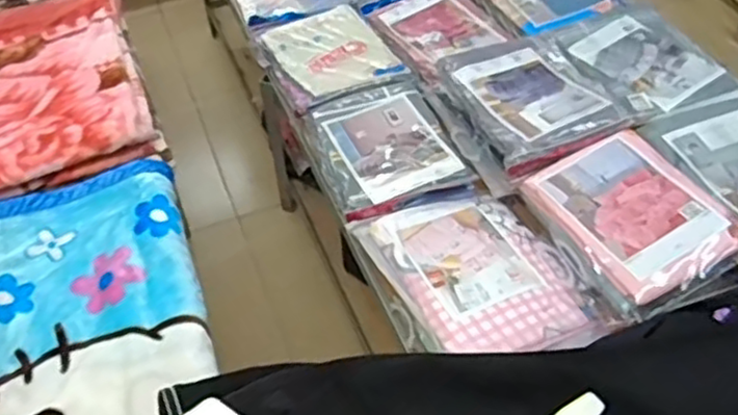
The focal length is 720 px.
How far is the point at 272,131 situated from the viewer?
1.927 m

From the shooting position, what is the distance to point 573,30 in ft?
5.383

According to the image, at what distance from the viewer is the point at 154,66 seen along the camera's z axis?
244.1cm

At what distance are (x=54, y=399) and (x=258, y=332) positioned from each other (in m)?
0.781

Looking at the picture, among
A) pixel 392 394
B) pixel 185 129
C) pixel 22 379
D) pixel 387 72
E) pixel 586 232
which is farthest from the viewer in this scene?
pixel 185 129

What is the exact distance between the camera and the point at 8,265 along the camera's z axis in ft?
4.260

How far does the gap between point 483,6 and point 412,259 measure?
810 millimetres

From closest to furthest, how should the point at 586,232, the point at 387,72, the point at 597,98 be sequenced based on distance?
the point at 586,232 < the point at 597,98 < the point at 387,72

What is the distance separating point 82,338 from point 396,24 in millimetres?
1048

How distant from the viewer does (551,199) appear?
4.383ft

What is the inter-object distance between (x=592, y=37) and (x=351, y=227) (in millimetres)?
717

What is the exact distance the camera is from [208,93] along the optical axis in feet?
7.637

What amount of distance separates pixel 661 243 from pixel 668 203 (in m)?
0.094

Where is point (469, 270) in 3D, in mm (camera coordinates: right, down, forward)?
(180, 115, 1300)

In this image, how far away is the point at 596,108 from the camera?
1.429 m

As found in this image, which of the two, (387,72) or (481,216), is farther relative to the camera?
(387,72)

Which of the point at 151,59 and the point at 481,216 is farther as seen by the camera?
the point at 151,59

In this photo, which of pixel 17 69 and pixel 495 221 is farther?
pixel 17 69

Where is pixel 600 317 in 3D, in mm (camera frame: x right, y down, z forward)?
(405, 194, 1274)

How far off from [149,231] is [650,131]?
0.984m

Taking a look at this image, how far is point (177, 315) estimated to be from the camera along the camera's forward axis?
1205mm

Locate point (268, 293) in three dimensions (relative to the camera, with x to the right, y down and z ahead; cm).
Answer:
(-27.4, 23.5, 193.5)

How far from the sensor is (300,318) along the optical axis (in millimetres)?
1871
